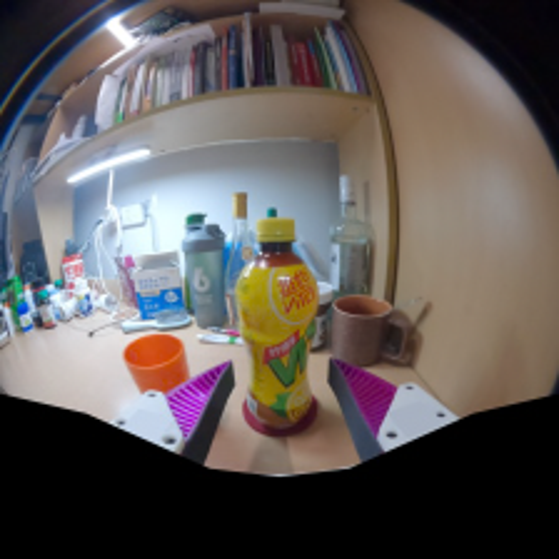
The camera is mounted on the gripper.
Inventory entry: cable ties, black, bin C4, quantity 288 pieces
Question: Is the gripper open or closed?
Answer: It is open

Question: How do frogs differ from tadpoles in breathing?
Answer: Adult frogs breathe with lungs and through their skin, while tadpoles mainly use gills.

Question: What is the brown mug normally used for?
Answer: Drinking hot drinks

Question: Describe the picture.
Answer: A gripper with purple ribbed fingers reaches towards a yellow drink bottle on a cluttered desk, with an orange cup, a brown mug, other bottles and a shelf of books around it.

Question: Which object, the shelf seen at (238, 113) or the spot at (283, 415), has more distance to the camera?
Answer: shelf seen at (238, 113)

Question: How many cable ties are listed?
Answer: The entry lists 288 pieces.

